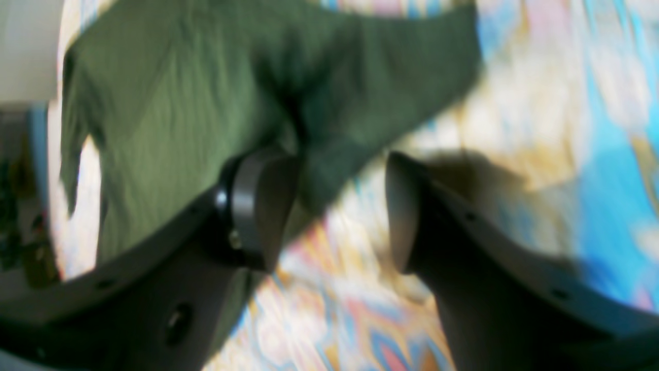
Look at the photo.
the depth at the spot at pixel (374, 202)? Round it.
approx. 0.12 m

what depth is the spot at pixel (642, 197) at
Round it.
approx. 0.07 m

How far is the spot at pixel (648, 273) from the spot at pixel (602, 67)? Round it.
approx. 0.06 m

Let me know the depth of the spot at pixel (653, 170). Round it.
approx. 0.07 m

